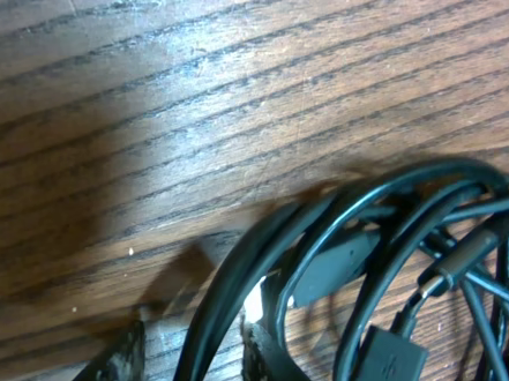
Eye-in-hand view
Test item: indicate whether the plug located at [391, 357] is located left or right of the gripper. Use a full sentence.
From the hand's current position, the plug located at [391, 357] is to the right.
